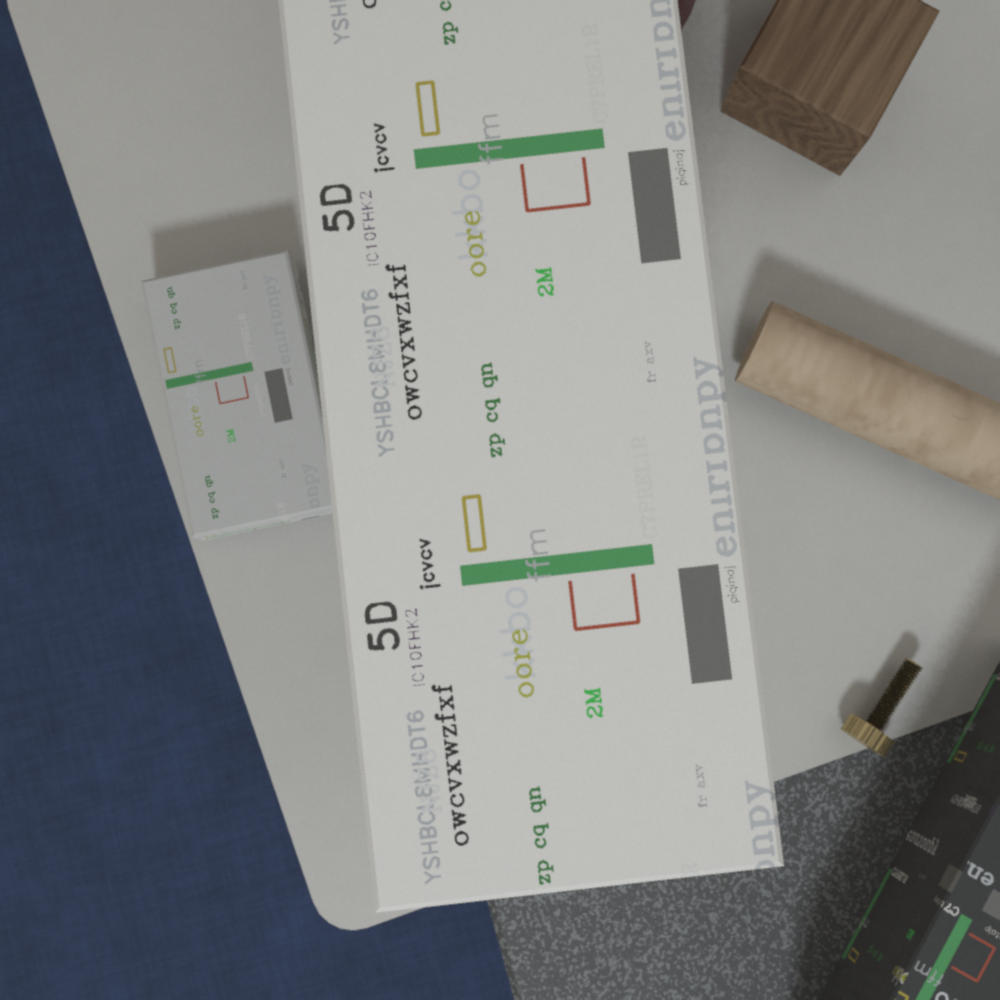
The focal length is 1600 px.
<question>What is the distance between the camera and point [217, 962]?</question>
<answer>Estimated at 49.9 inches.</answer>
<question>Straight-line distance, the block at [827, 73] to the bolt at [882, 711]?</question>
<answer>About 6.9 inches, straight-line.</answer>
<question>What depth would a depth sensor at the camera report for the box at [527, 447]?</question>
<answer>Its depth is about 9.3 inches.</answer>
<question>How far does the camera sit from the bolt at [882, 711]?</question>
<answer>Looks like 17.5 inches.</answer>
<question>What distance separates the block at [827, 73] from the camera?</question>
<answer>About 16.7 inches.</answer>
